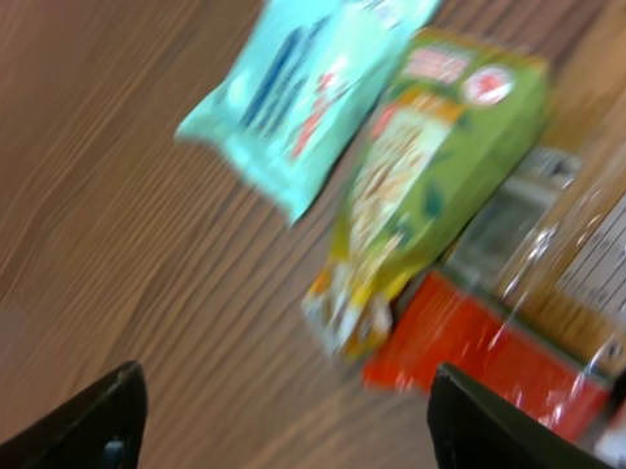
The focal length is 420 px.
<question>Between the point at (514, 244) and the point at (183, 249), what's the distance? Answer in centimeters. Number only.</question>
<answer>17.6</answer>
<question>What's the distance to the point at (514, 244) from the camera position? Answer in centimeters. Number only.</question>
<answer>16.6</answer>
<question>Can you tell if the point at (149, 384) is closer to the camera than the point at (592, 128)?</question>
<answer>No.</answer>
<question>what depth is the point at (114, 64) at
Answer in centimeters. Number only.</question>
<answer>26.2</answer>
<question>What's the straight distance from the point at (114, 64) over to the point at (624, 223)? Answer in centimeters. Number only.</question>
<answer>27.9</answer>
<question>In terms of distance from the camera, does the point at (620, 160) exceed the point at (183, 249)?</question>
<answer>No.</answer>
